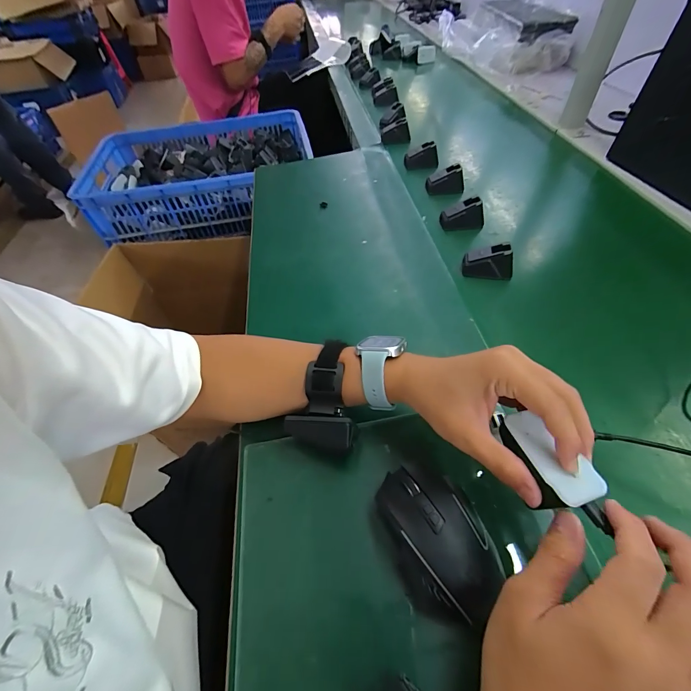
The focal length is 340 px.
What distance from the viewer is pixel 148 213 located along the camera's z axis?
0.873 metres

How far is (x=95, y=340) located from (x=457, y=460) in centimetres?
32.6

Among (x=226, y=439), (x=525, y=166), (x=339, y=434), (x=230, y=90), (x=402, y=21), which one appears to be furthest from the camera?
(x=402, y=21)

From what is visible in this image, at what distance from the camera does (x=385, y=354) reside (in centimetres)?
29.7

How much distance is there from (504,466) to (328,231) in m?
0.466

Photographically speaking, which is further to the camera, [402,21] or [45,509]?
[402,21]

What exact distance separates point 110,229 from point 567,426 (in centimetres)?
106.3

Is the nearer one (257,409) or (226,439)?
(257,409)

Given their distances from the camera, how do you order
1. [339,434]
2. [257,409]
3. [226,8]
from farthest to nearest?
1. [226,8]
2. [257,409]
3. [339,434]

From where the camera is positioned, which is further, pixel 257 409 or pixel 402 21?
pixel 402 21

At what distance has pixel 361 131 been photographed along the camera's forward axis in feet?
2.830

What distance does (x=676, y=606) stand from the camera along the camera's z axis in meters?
0.172

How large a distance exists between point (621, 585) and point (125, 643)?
332 mm

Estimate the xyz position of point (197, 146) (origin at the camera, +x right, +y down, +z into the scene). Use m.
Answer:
(-0.466, -0.629, 1.068)

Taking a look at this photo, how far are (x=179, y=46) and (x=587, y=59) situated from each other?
125.2 cm

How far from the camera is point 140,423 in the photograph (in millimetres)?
296

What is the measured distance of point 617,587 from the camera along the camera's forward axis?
0.579 feet

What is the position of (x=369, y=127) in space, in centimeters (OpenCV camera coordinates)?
(6.2, -55.0, 85.3)

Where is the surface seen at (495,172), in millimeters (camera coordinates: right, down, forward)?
(411, -474, 929)

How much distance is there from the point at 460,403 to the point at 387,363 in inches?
2.89

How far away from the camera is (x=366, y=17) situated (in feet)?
6.382

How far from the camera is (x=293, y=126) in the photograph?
1.099m

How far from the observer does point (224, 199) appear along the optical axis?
877mm
